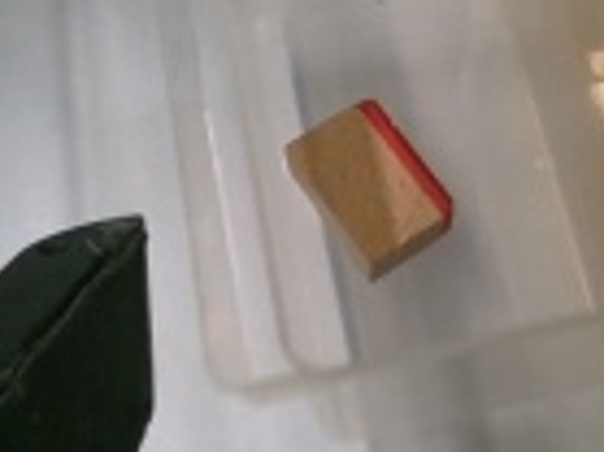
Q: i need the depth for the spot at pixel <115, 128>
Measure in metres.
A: That's 0.265 m.
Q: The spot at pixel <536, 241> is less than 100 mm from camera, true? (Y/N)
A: N
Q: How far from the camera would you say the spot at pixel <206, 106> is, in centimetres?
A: The spot at pixel <206, 106> sits about 15.8 cm away.
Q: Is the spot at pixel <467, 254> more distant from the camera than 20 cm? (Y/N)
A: Y
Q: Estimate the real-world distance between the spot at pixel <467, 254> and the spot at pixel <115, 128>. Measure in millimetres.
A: About 102 mm apart.
